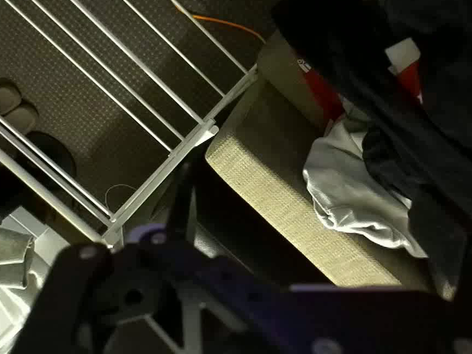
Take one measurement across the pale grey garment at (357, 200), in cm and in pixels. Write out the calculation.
True size: about 13.1 cm
Edges: (321, 221), (383, 187)
Size in the image = sqrt((383 - 321)^2 + (221 - 187)^2) = 71 px
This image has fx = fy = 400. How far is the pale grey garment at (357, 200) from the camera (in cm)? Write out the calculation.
Depth = focal length * true size / size in the image = 400 * 13.1 / 71 = 73.8 cm
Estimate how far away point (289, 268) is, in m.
0.95
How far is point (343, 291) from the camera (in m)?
0.10
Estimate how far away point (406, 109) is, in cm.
58.0
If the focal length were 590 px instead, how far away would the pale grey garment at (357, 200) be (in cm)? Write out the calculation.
Depth = focal length * true size / size in the image = 590 * 13.1 / 71 = 108.9 cm
